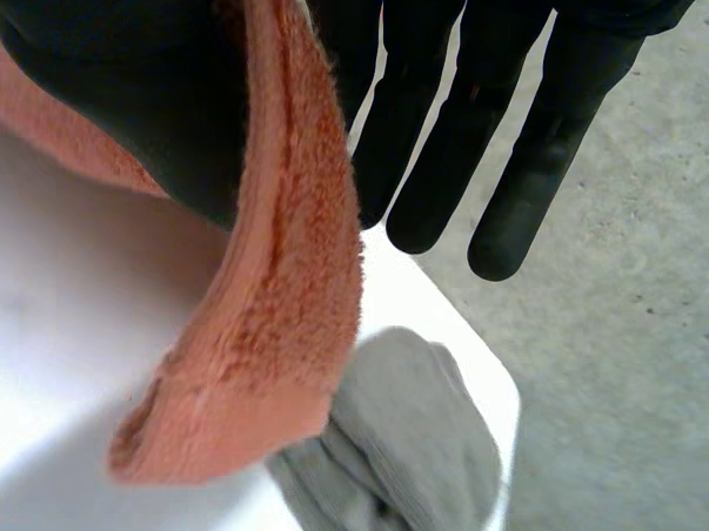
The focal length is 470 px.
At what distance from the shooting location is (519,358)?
2.286ft

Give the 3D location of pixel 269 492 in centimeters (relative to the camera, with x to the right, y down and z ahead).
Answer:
(-5.8, 15.6, 31.6)

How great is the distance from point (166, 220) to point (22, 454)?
214 mm

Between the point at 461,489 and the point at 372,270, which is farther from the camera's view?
the point at 372,270

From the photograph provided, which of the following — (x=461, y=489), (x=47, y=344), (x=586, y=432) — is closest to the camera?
(x=47, y=344)

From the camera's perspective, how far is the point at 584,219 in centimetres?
60.2

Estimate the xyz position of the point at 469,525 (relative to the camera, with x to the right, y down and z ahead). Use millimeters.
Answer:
(83, 187, 331)

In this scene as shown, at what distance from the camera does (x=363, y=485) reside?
30.7 centimetres

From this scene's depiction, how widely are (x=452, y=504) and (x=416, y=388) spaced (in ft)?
0.314

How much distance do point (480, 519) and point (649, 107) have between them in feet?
1.604

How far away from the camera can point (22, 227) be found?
309 millimetres

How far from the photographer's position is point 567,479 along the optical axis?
72.7cm

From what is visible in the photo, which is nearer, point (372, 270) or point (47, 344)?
point (47, 344)

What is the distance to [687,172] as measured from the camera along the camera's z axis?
21.33 inches

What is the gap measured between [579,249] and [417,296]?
22.3cm

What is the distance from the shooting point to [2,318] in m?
0.269

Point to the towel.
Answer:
[276,282]

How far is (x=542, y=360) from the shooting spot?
0.683 meters
